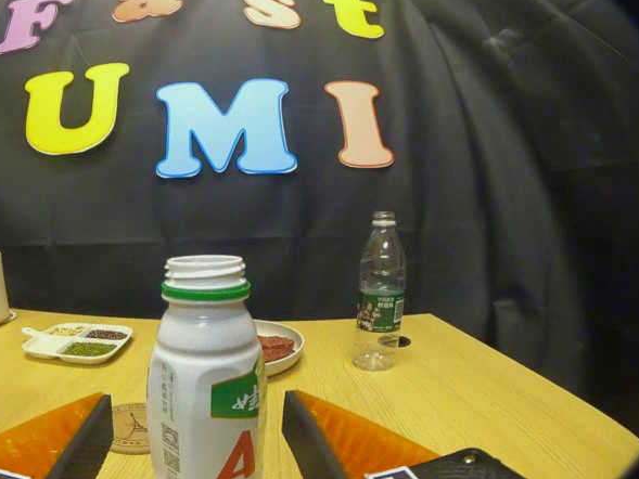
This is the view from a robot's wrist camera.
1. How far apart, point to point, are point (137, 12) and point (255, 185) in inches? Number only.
28.2
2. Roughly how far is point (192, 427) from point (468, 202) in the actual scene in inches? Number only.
36.7
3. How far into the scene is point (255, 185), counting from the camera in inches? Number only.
32.3
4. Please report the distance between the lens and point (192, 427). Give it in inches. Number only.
4.9
